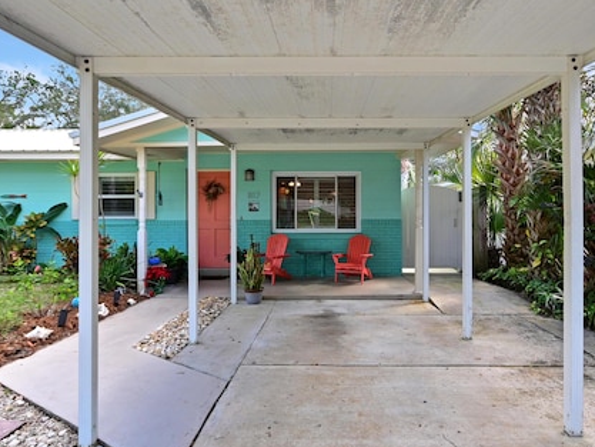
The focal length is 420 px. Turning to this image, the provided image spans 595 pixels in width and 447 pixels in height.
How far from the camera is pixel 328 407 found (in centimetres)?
320

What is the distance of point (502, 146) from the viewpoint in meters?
7.80

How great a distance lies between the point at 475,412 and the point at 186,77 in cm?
338

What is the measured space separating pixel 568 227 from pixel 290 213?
6607 millimetres

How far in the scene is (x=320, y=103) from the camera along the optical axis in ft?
14.2

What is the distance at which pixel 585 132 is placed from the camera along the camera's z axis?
533cm

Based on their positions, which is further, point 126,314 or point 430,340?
point 126,314

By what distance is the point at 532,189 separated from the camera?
5756mm

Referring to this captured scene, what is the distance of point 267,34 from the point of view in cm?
257

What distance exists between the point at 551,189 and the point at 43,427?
609 centimetres

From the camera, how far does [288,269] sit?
9.00 metres

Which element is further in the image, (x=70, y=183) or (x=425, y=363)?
(x=70, y=183)

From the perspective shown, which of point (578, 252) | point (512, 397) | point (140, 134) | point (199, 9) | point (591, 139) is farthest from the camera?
point (140, 134)

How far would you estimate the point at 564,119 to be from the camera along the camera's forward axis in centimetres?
276

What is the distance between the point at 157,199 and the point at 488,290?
22.3 ft

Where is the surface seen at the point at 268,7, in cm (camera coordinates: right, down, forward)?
(-14, -112, 222)

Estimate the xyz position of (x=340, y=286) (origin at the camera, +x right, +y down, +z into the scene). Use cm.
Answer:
(82, 116, 777)

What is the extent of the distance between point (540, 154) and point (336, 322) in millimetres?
3798

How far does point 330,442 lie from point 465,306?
8.80 feet

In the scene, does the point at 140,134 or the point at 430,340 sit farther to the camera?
the point at 140,134

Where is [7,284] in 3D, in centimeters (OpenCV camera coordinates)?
(-543, 116, 847)

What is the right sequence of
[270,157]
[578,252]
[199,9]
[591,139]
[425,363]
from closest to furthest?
[199,9] < [578,252] < [425,363] < [591,139] < [270,157]

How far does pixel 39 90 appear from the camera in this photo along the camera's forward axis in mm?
22697
